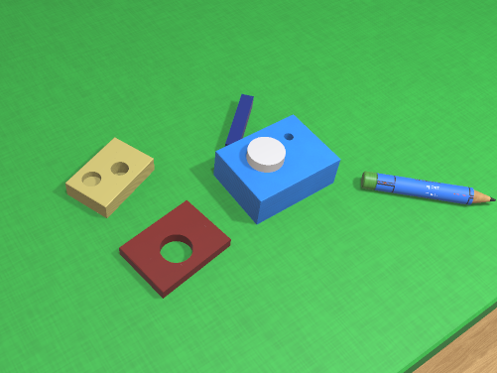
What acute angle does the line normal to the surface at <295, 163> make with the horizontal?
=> 90 degrees
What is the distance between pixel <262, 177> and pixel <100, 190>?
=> 5.0 inches
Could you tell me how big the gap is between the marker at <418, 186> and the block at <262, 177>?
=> 0.9 inches
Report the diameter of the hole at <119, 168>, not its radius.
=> 0.6 inches
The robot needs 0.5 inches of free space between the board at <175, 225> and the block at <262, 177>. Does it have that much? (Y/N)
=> Y
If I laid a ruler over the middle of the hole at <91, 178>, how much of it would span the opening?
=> 0.6 inches
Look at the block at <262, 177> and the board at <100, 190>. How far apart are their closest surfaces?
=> 2.0 inches
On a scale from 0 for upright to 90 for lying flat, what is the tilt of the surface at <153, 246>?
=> 90 degrees
